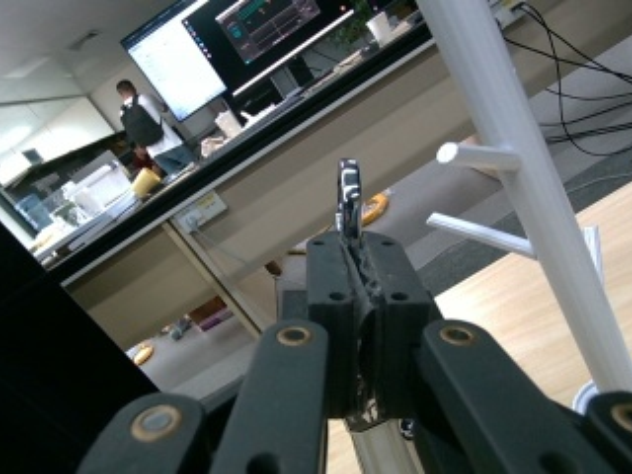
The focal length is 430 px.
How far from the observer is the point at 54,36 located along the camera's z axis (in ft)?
14.43

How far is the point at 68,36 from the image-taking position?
443.8 cm

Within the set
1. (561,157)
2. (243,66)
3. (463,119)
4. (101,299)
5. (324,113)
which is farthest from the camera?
(243,66)

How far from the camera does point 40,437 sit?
125.2 centimetres

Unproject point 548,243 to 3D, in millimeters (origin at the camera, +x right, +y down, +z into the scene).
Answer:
(99, 3, 182)

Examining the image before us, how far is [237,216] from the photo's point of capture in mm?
1792

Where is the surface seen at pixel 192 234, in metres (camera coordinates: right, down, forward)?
(-0.527, -0.013, 1.829)

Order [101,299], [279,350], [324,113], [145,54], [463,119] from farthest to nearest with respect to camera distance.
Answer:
[145,54] → [101,299] → [463,119] → [324,113] → [279,350]

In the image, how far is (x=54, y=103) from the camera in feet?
15.36

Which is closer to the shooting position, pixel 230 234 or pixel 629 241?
pixel 629 241

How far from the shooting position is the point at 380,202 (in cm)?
262.7

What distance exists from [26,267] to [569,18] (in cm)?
193.0

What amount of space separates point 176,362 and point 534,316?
8.921ft

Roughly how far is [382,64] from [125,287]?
1.48 meters

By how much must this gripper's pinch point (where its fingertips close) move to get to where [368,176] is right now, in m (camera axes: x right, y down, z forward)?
(0.197, -0.246, 1.588)

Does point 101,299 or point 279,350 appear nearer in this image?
point 279,350

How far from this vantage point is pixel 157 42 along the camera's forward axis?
4524 mm

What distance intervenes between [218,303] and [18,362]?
1586 mm

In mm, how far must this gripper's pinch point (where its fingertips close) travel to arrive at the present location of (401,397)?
40

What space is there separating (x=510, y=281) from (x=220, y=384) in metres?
2.09

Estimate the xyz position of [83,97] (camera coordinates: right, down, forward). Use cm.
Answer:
(-260.7, -156.4, 477.8)

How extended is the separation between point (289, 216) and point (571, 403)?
1555 millimetres

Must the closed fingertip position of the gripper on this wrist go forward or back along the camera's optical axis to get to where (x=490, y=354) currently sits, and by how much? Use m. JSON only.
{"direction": "back", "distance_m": 0.047}

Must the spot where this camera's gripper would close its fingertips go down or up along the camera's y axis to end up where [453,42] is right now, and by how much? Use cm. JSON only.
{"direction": "up", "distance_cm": 7.7}

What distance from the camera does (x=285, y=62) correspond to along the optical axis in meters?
2.20

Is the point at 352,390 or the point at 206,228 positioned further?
the point at 206,228

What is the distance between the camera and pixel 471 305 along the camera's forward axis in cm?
39.7
